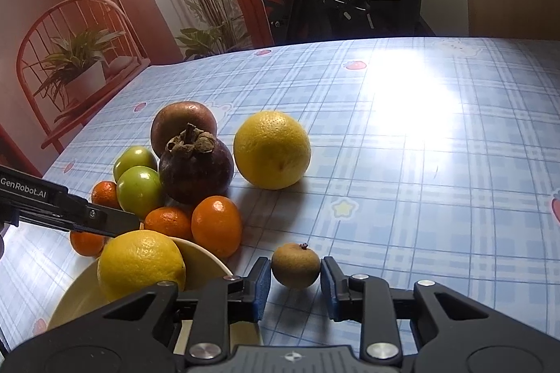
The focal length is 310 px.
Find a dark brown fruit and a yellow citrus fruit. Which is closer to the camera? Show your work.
Dark brown fruit: at (172, 119), depth ≈ 24.5 cm
Yellow citrus fruit: at (271, 146), depth ≈ 19.2 cm
Compare the depths: 19.2 < 24.5
Closer: yellow citrus fruit
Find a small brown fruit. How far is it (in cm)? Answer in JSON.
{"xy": [294, 263], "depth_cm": 13.1}
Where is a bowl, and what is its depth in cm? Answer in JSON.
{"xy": [83, 297], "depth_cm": 18.6}
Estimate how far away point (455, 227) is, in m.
0.166
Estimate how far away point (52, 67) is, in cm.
63.0
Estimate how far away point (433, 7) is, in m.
0.876
